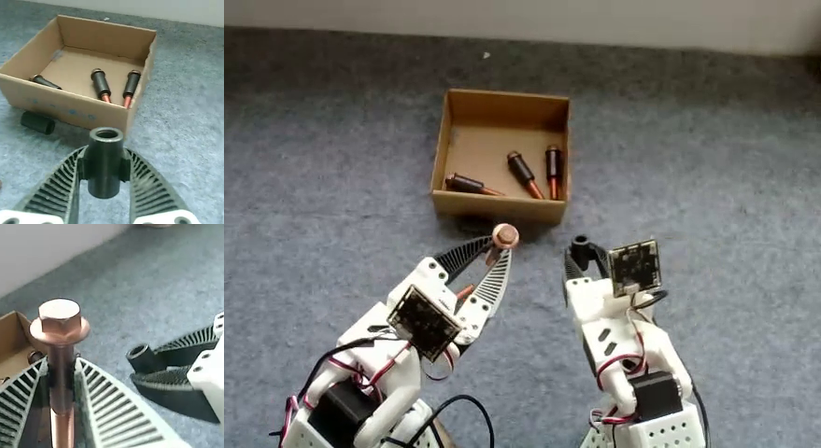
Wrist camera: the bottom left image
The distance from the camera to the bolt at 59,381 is 5 inches.
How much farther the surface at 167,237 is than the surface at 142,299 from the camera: 6 inches.
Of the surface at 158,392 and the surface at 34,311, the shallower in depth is the surface at 158,392.
